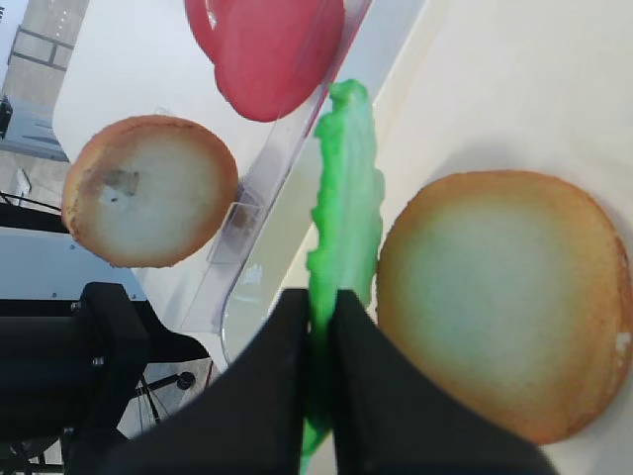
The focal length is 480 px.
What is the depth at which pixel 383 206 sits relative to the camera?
0.236 m

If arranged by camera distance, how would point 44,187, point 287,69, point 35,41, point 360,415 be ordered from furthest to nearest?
1. point 44,187
2. point 35,41
3. point 287,69
4. point 360,415

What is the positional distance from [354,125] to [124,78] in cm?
42.5

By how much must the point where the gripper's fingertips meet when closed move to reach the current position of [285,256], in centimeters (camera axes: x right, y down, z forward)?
(-1.9, -0.6, 15.0)

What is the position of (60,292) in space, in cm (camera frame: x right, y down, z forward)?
(-47.2, 12.7, 88.8)

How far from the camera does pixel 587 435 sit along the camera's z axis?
0.540 ft

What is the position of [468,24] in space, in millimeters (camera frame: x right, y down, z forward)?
(66, -88, 217)

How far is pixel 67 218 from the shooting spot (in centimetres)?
25.5

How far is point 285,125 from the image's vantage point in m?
0.299

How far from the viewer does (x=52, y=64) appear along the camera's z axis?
8.506 feet

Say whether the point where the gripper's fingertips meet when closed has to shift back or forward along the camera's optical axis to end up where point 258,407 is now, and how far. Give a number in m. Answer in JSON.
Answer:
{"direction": "back", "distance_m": 0.054}

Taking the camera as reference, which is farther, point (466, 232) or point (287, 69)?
point (287, 69)

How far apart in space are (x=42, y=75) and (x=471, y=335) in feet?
9.665

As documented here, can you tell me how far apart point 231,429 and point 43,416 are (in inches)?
16.06

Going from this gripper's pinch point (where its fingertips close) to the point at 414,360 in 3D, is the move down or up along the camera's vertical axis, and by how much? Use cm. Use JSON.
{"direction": "down", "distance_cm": 3.1}

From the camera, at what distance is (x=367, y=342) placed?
9.0 cm

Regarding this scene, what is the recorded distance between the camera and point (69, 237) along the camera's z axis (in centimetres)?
86.7

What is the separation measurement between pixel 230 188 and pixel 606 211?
8.00 inches

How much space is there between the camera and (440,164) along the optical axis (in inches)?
8.58

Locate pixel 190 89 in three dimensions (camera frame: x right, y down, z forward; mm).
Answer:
(-103, -106, 387)

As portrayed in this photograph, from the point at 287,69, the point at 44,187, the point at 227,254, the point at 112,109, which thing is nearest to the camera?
the point at 287,69

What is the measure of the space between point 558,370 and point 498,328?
0.023 meters

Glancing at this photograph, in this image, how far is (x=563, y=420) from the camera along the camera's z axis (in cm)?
15.7

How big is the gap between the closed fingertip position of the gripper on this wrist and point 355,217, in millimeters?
29

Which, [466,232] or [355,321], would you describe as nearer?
[355,321]

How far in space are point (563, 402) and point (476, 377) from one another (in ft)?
0.099

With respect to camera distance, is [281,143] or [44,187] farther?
[44,187]
